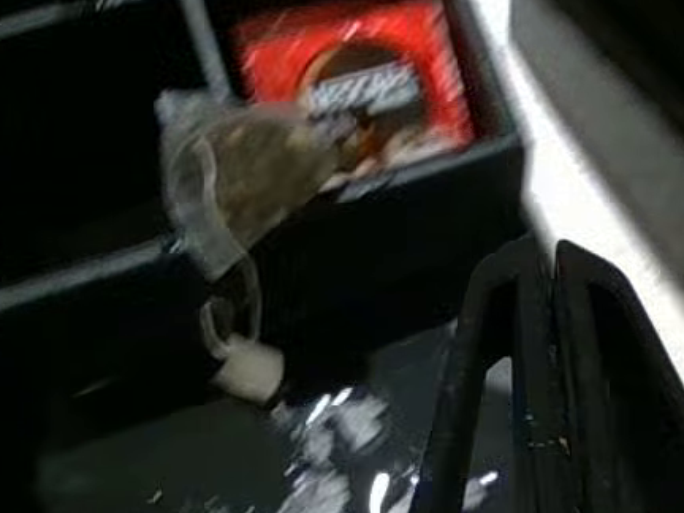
viewer distance to point (x=398, y=192) - 12 inches
point (x=646, y=135) observed depth - 13 inches
depth of point (x=349, y=274) - 13 inches
